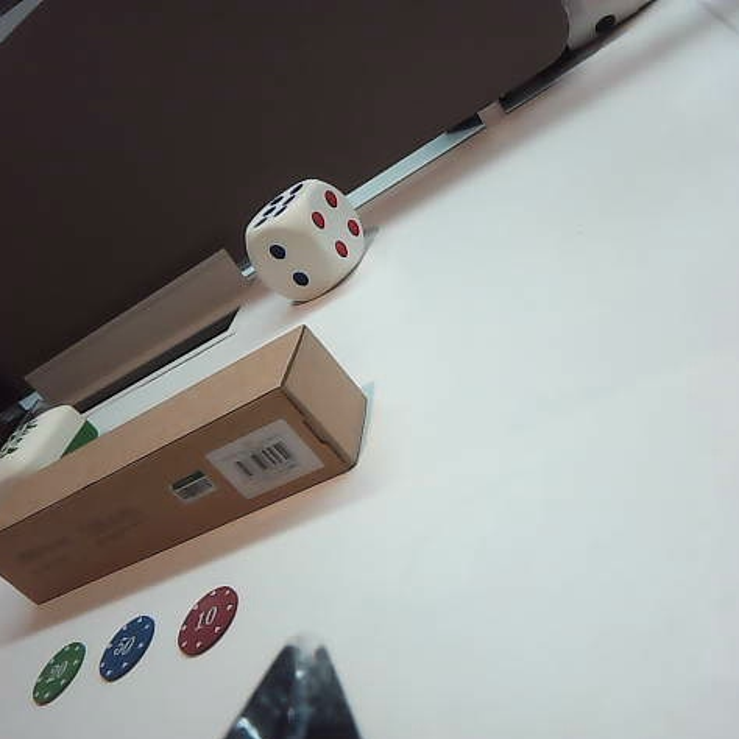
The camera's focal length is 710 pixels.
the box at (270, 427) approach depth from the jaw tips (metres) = 0.257
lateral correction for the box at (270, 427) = left
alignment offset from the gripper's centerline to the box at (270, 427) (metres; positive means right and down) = -0.052, 0.151
